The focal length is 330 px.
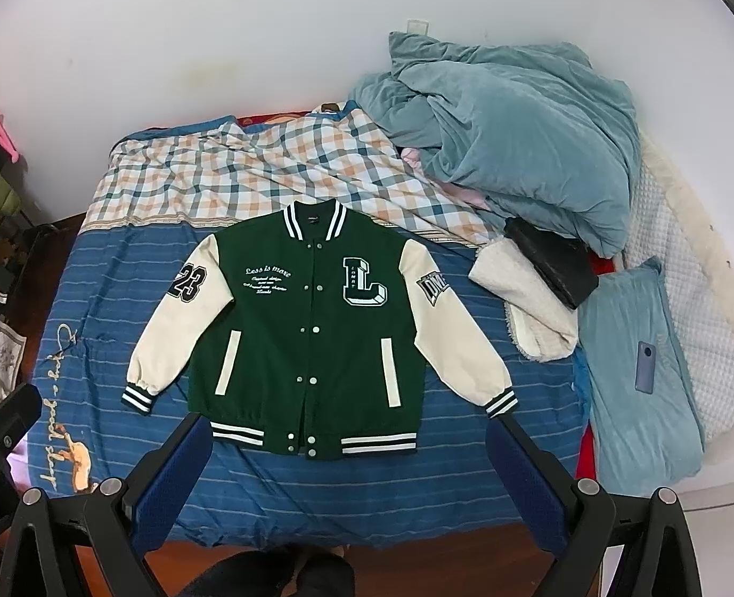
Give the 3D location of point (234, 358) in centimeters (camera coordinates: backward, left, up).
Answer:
(-73.2, 31.3, -13.9)

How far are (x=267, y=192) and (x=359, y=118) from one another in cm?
40.8

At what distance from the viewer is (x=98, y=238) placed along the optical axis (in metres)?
0.82

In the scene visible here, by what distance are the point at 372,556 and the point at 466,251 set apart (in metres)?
1.07

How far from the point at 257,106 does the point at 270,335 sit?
38.60 inches

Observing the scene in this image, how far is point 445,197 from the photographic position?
3.156 feet

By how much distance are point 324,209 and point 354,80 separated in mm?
626

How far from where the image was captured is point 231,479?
59.0 cm

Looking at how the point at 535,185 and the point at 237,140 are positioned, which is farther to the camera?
the point at 237,140

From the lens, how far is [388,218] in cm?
94.6

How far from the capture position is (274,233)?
91.0cm

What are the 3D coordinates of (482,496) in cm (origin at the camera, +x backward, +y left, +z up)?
(-63.2, -27.5, -44.9)

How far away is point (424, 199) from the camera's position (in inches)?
37.71

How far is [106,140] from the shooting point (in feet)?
3.41

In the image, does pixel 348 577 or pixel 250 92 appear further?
pixel 250 92

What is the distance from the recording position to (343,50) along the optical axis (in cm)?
98.5

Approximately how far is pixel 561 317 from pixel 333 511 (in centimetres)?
73.1

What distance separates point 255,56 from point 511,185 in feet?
3.30

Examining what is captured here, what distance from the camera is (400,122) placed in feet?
3.17

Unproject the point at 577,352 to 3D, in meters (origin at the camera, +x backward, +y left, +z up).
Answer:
(-0.767, -0.579, -0.135)
